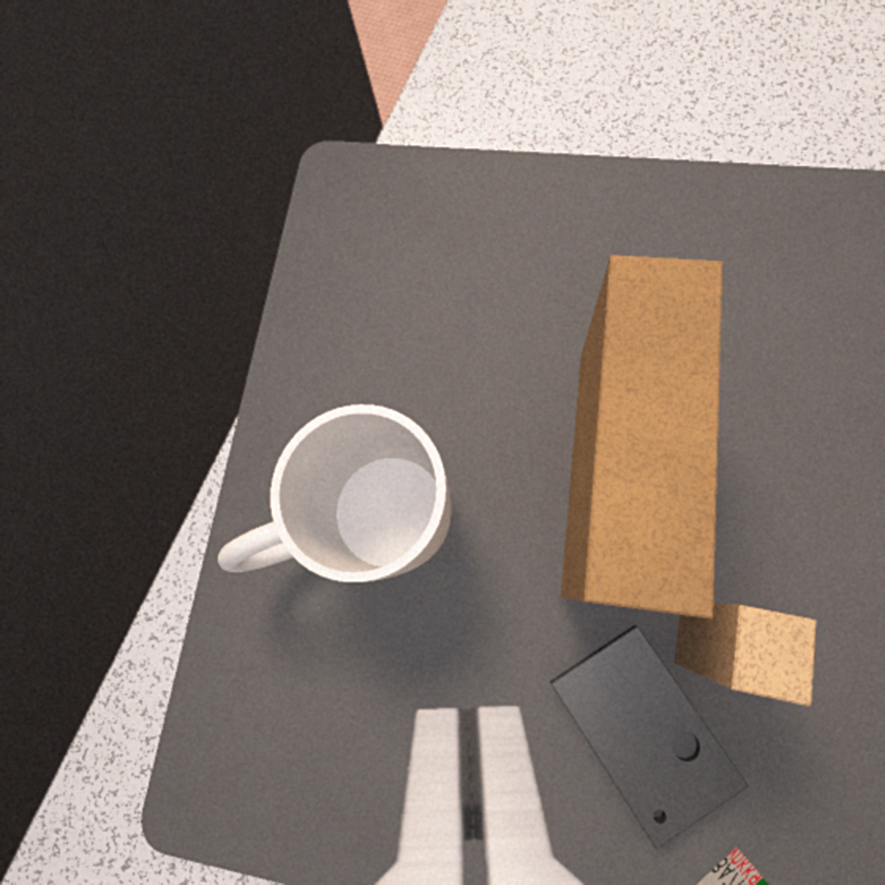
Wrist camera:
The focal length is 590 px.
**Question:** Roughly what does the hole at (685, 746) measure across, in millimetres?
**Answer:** 13 millimetres

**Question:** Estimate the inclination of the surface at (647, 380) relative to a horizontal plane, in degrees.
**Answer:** 0 deg

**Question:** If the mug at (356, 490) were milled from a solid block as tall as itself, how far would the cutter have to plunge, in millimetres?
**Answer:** 68 millimetres

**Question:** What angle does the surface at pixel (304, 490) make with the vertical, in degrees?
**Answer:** 3 deg

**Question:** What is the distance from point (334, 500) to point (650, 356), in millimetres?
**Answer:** 172 millimetres

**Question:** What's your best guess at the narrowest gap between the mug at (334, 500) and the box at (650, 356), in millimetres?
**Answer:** 54 millimetres

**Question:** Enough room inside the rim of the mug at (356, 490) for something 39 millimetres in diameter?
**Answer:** yes

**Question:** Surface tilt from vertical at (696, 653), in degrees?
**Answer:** 0 deg

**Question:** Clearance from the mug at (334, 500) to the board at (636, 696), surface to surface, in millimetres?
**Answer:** 81 millimetres

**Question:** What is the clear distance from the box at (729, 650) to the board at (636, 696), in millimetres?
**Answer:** 5 millimetres

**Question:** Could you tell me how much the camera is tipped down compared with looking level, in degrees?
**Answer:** 75 deg

